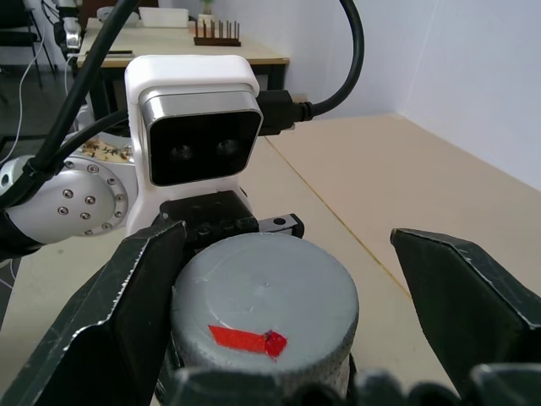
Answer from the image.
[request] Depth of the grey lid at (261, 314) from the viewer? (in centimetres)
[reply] 8.0 cm.
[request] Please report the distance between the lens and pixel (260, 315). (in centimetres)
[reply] 8.0 cm.
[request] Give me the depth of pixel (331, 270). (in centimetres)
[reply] 9.5 cm.
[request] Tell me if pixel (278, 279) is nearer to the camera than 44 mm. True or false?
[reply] False.
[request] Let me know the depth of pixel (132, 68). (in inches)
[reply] 4.5 in.
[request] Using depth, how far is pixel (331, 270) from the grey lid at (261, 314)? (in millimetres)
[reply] 25 mm.
